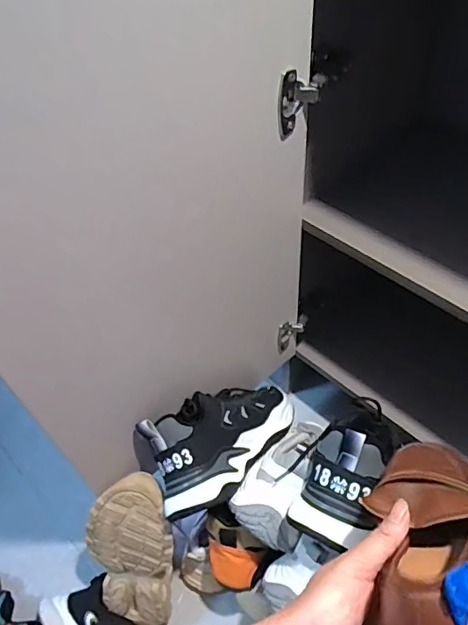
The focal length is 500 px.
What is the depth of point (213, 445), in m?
0.65
